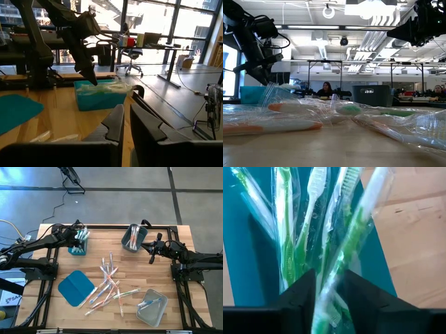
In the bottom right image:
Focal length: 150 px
Where do I need to move, side to side and up and down, to be pointing at the wrapped green toothbrush located at <335, 282>? Roughly is fine.
Approximately 5 millimeters to the right and 3 millimeters down.
